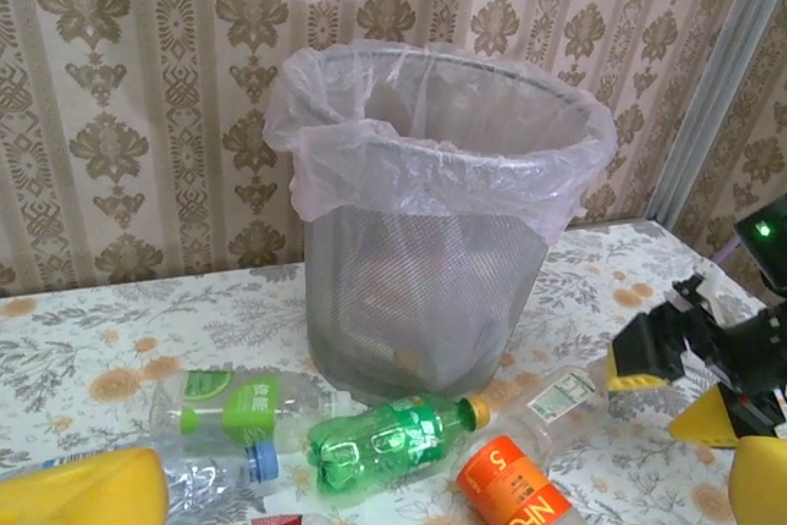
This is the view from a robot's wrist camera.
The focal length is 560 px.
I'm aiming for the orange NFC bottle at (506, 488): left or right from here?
right
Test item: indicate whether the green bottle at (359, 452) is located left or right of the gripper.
left
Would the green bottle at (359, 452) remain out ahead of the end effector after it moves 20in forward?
nope
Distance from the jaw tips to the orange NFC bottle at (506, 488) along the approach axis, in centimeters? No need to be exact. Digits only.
24
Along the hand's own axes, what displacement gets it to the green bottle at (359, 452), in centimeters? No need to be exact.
left: 6; down: 26; forward: 27
